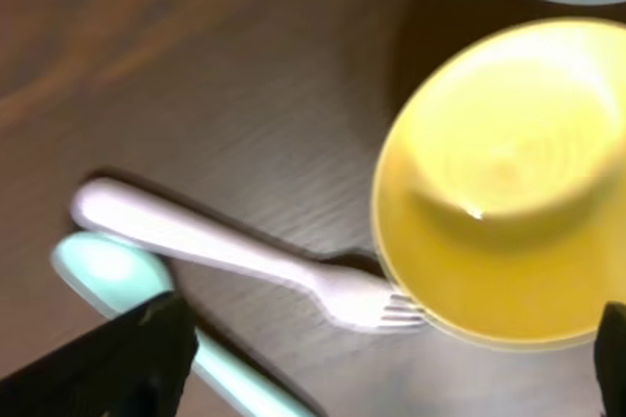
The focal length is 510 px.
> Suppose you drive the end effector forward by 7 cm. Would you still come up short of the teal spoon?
yes
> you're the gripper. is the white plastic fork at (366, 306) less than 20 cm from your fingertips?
yes
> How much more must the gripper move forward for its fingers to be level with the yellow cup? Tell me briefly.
About 11.5 cm along the axis.
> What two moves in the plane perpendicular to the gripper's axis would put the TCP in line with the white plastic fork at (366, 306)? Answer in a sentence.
You'd move 1.0 cm left and 8.2 cm down.
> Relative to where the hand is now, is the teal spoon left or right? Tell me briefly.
Should be left.
